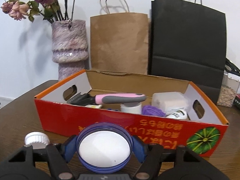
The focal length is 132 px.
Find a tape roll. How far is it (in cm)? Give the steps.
Pixel: (131, 107)
Endpoints: (120, 108), (141, 108)
Apparent span = 141 - 120 = 21 px
Real span ~ 4.4 cm
Distance from the camera = focal length * real span / apparent span = 132 * 4.4 / 21 = 27.7 cm
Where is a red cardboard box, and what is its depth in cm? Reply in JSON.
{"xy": [122, 120], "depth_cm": 17.6}
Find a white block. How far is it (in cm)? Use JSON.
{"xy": [169, 100], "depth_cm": 27.4}
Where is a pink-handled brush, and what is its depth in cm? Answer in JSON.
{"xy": [120, 98], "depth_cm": 28.2}
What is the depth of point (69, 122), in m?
0.208
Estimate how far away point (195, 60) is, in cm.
30.6
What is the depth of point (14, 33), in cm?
53.7
